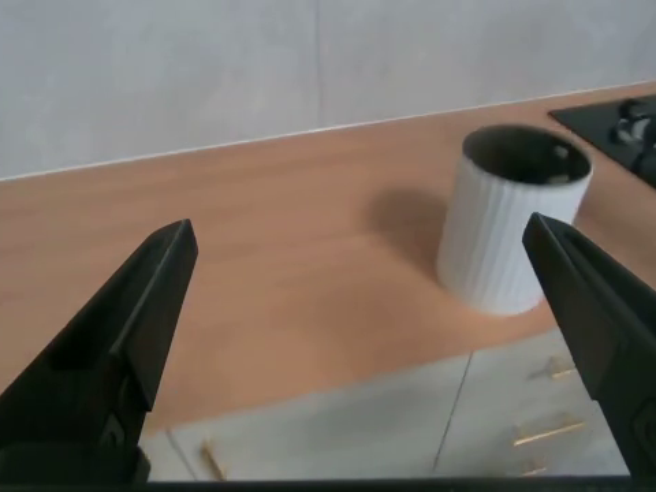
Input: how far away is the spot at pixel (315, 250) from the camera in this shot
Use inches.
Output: Approx. 26.8 inches
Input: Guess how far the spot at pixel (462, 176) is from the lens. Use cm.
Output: Approx. 51.1 centimeters
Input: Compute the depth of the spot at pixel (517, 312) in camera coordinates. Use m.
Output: Approx. 0.582 meters
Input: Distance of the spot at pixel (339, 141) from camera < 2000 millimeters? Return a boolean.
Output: True
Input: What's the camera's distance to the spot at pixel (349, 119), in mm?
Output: Approx. 986 millimeters
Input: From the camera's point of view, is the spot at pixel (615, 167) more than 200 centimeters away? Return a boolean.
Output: False
